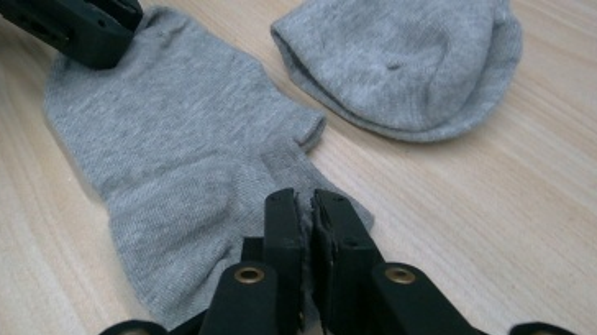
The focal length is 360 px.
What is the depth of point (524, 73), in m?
0.147
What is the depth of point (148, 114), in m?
0.128
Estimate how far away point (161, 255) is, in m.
0.095
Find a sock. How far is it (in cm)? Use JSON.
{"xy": [405, 63], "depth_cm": 12.9}
